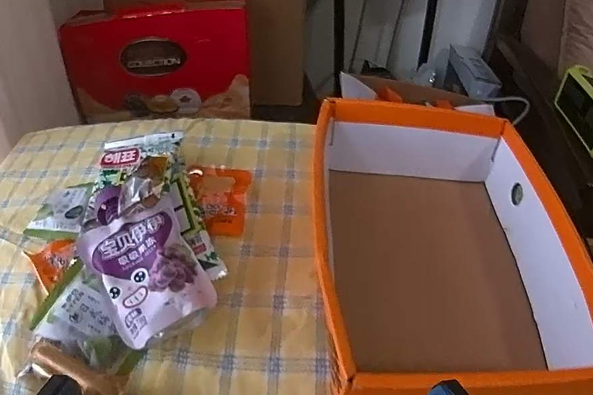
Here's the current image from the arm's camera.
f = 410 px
Query: check: width of the purple spouted pouch < 30 millimeters?
Result: nope
Query: Work out whether the purple spouted pouch or the orange-rimmed cardboard box at (453,263) is the more distant one.
Result: the orange-rimmed cardboard box
